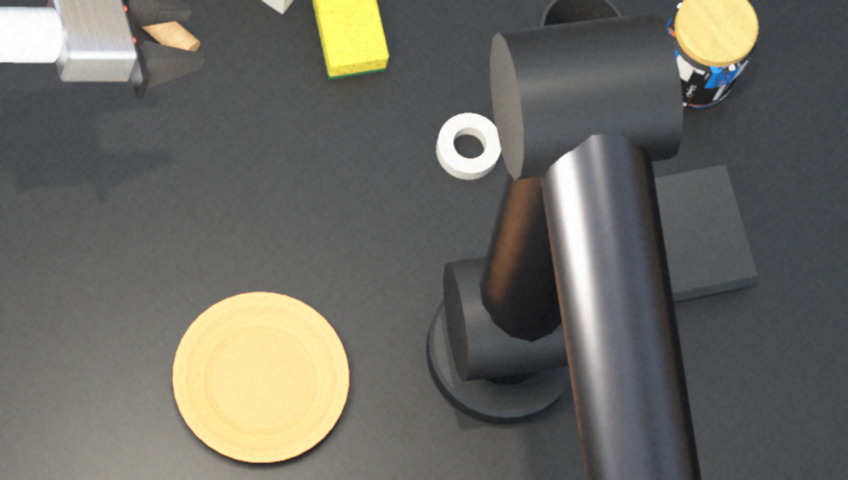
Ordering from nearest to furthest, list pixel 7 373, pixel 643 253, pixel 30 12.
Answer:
pixel 643 253, pixel 30 12, pixel 7 373

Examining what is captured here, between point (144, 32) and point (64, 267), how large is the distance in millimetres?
242

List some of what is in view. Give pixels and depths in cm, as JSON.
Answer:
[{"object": "jar", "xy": [711, 46], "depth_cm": 207.6}]

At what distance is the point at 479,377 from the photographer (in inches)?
76.31

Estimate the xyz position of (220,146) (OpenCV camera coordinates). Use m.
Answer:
(-0.189, -0.087, 2.119)

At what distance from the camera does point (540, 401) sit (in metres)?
2.04

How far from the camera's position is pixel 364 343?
207.4cm

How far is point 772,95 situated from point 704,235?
177mm

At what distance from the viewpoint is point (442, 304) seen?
2.06 m

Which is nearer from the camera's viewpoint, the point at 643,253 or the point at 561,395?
the point at 643,253

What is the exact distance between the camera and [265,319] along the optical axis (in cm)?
206.1

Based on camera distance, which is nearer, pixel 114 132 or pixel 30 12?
pixel 30 12

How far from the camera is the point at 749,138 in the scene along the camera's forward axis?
217.5 centimetres

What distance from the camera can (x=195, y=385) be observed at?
203.4cm

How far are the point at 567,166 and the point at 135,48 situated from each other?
41.8 centimetres

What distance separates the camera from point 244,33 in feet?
7.08

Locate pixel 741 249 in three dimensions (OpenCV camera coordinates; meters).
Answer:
(0.292, 0.009, 2.104)

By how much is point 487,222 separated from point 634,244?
566mm
